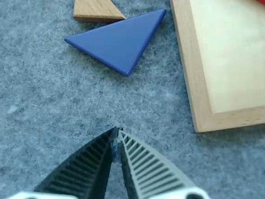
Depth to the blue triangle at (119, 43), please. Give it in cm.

12.7 cm

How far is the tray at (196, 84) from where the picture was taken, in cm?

12.4 cm

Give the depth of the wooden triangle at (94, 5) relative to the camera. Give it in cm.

13.2 cm

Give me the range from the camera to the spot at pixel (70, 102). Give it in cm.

13.7 cm

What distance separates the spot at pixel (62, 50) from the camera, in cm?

14.0 cm

